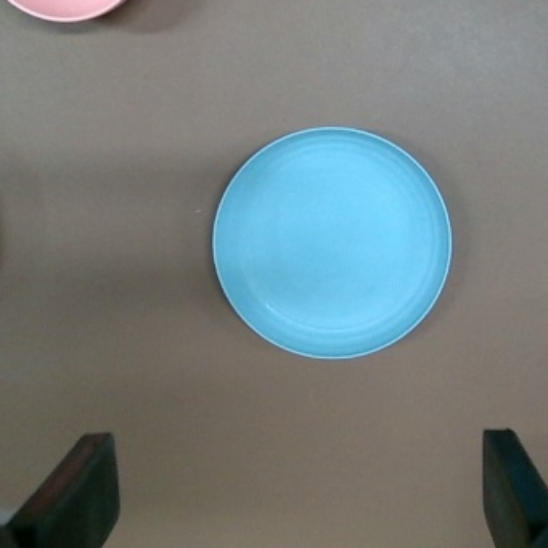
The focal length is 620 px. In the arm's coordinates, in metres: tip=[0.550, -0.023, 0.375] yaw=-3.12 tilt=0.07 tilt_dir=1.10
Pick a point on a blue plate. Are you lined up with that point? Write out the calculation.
Blue plate: at (333, 241)
Going straight down, the gripper lands at: (339, 207)
Gap right in the image ~ -0.006 m
Gap up in the image ~ -0.031 m
Image right, in the arm's axes = (cos(yaw), sin(yaw)) = (cos(-3.12), sin(-3.12)) = (-1.000, -0.022)
Image up, in the arm's axes = (-sin(yaw), cos(yaw)) = (0.022, -1.000)
Move = gap right * image right + gap up * image up = -0.006 * (-1.000, -0.022) + (-0.031) * (0.022, -1.000) = (0.005, 0.031) m
New position = tip + move = (0.550, -0.023) + (0.005, 0.031) = (0.555, 0.008) m
Distance to move = sqrt(0.005**2 + 0.031**2) = 0.031 m
Lined up (within 0.02 m)? 0.031 >= 0.02, so no
